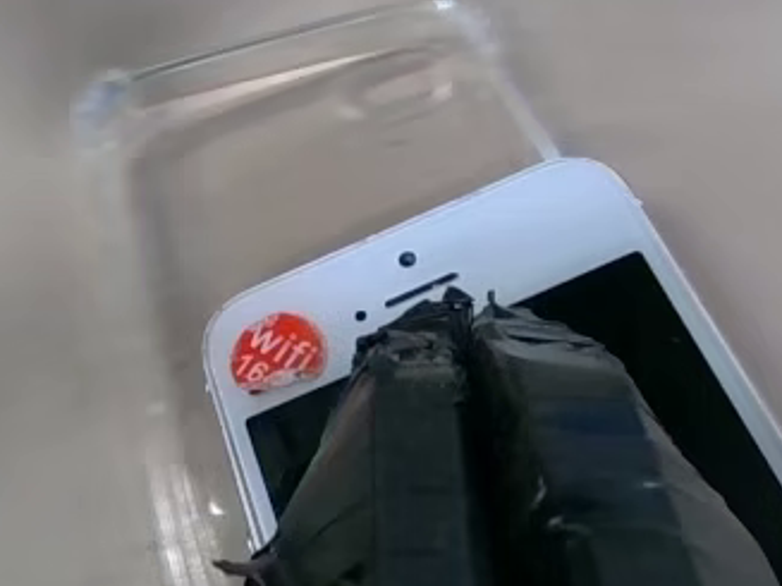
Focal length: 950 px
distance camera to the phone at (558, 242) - 12 centimeters
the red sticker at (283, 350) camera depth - 12 centimeters
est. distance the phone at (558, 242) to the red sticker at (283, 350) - 4 centimeters
